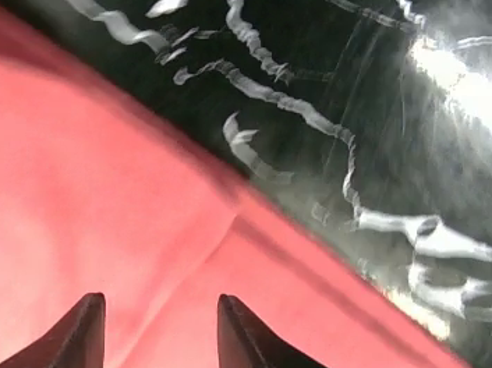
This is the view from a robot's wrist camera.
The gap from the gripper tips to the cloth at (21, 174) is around 8.1 centimetres.
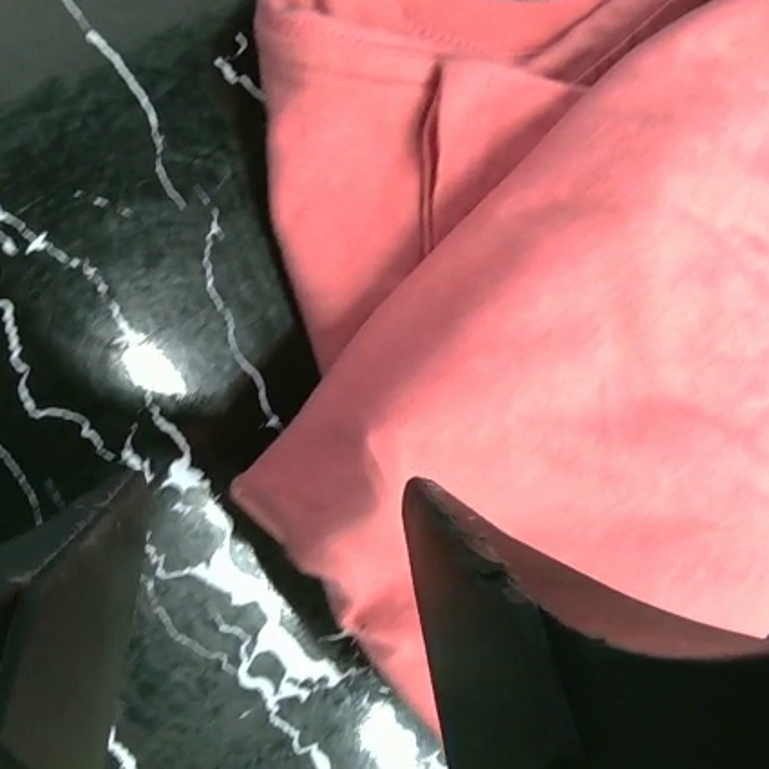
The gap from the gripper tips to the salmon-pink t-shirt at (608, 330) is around 10.2 centimetres.
